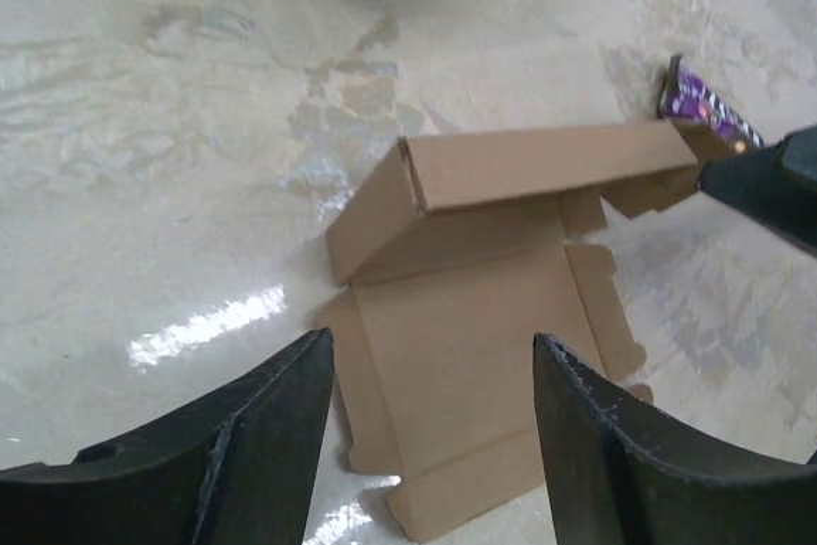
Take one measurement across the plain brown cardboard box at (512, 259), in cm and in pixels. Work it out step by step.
True span ≈ 16.5 cm
Edge pixels: (349, 455), (626, 124)
Apparent span = √((626 − 349)² + (455 − 124)²) = 432 px
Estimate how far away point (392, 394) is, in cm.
22.6
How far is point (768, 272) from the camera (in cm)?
38.3
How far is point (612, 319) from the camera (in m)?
0.295
